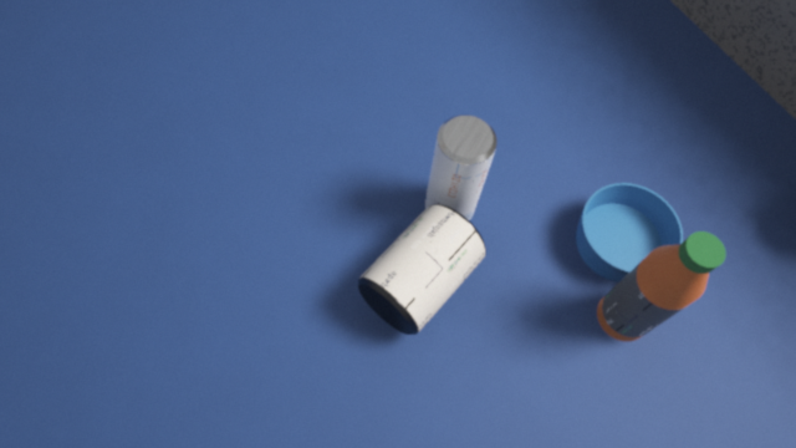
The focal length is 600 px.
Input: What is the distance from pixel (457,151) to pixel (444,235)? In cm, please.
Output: 8.0 cm
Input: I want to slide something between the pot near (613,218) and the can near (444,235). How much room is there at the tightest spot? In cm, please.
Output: 10.3 cm
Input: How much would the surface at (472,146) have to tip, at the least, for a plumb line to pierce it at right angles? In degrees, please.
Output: 0°
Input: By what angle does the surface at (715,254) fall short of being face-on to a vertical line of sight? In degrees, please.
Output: 0°
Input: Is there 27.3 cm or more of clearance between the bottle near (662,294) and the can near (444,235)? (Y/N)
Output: N
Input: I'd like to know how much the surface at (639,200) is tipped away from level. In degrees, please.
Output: 81°
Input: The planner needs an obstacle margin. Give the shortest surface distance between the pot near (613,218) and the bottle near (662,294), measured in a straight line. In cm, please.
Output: 0.4 cm
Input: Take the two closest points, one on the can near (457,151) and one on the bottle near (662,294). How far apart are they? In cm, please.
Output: 15.5 cm
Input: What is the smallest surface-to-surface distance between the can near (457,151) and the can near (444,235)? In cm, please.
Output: 0.6 cm
